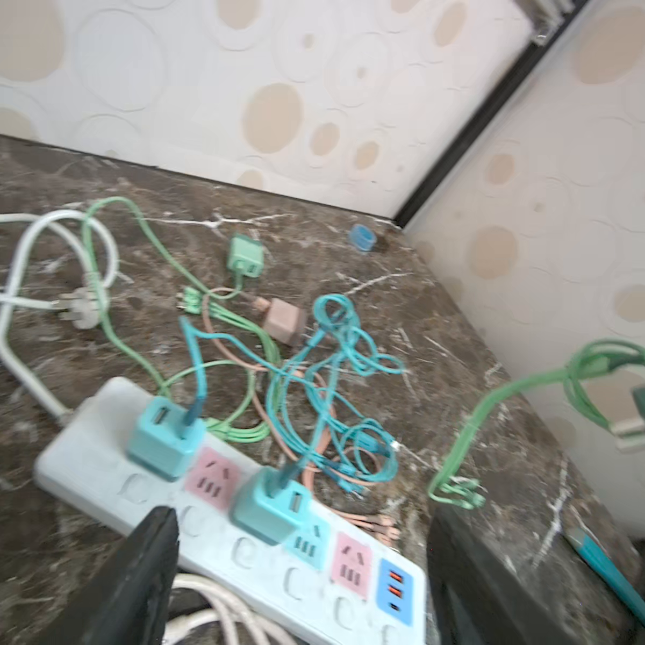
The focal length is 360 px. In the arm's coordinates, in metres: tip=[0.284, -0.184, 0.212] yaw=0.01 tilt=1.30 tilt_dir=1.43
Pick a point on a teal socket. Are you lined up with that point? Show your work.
Teal socket: pixel (163, 444)
Where the gripper would land if lowered straight down: (135, 641)
Offset right in the picture ≈ -0.022 m, after correcting for the viewing angle (in raw pixels, the point is right of the landing spot)
Offset up in the picture ≈ 0.079 m
Picture right, in the arm's axes = (cos(yaw), sin(yaw)) = (cos(0.01), sin(0.01)) = (1.000, 0.010)
Picture up, in the arm's axes = (-sin(yaw), cos(yaw)) = (-0.010, 1.000)
Move = offset right × picture right + offset up × picture up = -0.022 × (1.000, 0.010) + 0.079 × (-0.010, 1.000) = (-0.023, 0.079) m
Goal = tip + move = (0.284, -0.184) + (-0.023, 0.079) = (0.261, -0.105) m
Length of the move = √((-0.023)² + 0.079²) = 0.082 m
Lined up (within 0.02 m)? 0.082 ≥ 0.02, so no
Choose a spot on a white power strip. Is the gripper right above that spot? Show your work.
White power strip: pixel (328, 583)
Where the gripper would land if lowered straight down: (135, 641)
Offset right in the picture ≈ 0.120 m
Offset up in the picture ≈ 0.033 m
Picture right, in the arm's axes = (cos(yaw), sin(yaw)) = (cos(0.01), sin(0.01)) = (1.000, 0.010)
Picture up, in the arm's axes = (-sin(yaw), cos(yaw)) = (-0.010, 1.000)
Move = offset right × picture right + offset up × picture up = 0.120 × (1.000, 0.010) + 0.033 × (-0.010, 1.000) = (0.120, 0.034) m
Goal = tip + move = (0.284, -0.184) + (0.120, 0.034) = (0.404, -0.150) m
Length of the move = √(0.120² + 0.034²) = 0.125 m
Lined up (within 0.02 m)? 0.125 ≥ 0.02, so no
